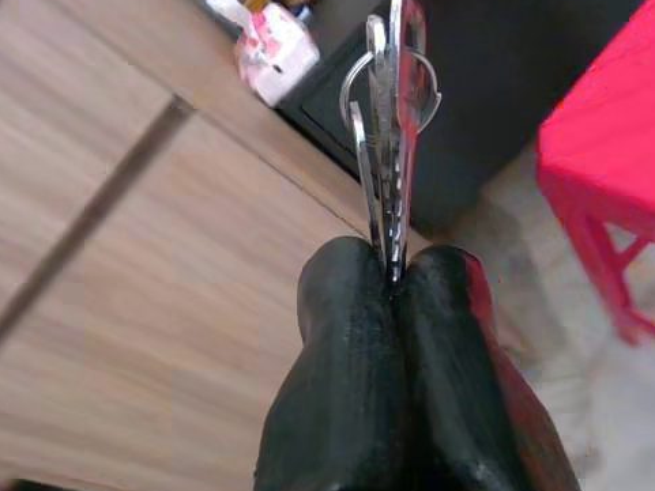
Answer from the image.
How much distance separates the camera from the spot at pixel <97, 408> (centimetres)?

The camera is 71.3 centimetres from the spot at pixel <97, 408>.

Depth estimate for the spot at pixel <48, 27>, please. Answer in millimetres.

Estimated at 460 millimetres.

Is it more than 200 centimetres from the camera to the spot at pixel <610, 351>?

No.

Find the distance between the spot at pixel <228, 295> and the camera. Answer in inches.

It's 26.2 inches away.

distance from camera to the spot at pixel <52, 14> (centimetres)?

45.6 centimetres from the camera.

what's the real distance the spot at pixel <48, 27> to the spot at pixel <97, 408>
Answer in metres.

Close to 0.469 metres.

